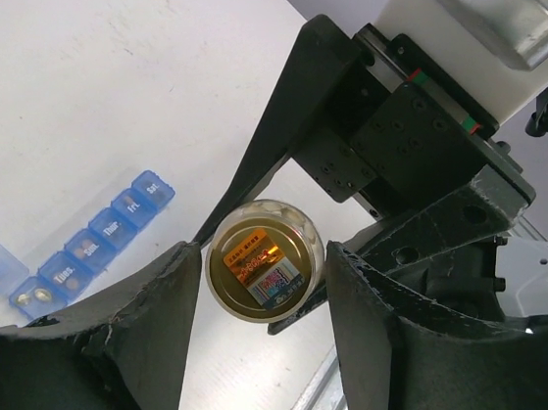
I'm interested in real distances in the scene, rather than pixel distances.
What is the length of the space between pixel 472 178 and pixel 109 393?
12.4 cm

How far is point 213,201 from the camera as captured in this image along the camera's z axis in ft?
1.413

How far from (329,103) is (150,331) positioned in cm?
12.8

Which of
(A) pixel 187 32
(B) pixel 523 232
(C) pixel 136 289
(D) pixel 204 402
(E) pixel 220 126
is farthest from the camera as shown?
(B) pixel 523 232

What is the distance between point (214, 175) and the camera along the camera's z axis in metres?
0.443

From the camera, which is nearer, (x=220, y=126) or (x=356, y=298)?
(x=356, y=298)

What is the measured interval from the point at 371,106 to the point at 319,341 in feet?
1.063

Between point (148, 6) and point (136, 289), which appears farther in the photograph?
point (148, 6)

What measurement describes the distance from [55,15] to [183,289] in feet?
1.497

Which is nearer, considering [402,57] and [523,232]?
[402,57]

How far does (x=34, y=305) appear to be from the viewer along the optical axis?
30.7cm

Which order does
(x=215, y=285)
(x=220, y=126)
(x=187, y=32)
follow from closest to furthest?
1. (x=215, y=285)
2. (x=220, y=126)
3. (x=187, y=32)

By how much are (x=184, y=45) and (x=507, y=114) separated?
0.447 meters

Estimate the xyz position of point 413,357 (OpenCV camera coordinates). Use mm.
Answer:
(22, 25, 62)

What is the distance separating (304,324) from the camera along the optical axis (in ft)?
1.390

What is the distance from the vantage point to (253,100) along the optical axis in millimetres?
508

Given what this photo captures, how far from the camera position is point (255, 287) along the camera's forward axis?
5.43 inches

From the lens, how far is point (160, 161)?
16.55 inches

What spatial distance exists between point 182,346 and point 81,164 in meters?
0.322

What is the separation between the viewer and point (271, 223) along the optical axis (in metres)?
0.137

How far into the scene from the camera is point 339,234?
48.7 cm

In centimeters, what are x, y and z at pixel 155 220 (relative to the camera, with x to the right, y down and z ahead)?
(-12.3, 1.6, 39.5)

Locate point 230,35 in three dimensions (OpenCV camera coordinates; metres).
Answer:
(-0.061, -0.238, 0.534)
